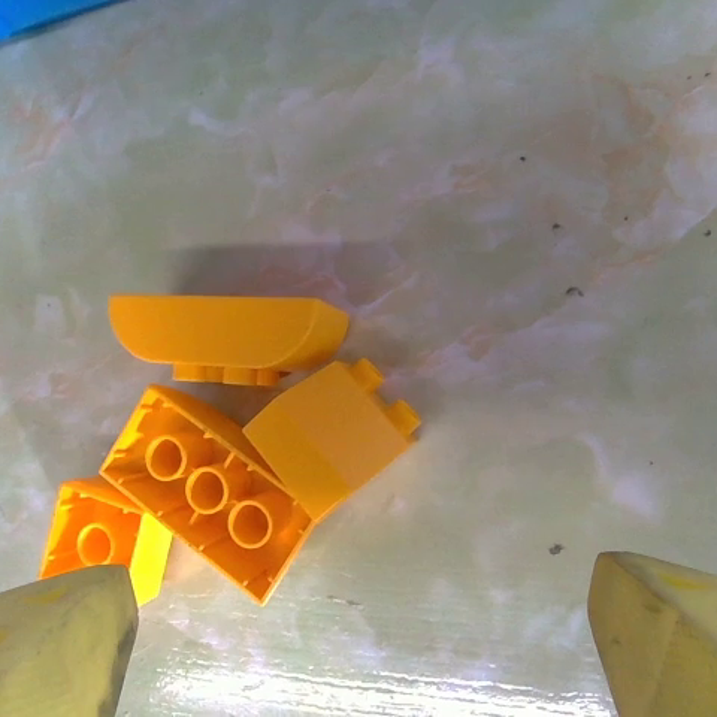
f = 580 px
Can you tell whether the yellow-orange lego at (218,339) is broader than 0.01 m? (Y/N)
Y

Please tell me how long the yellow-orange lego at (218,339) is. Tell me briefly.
I'd put the yellow-orange lego at (218,339) at 0.063 m.

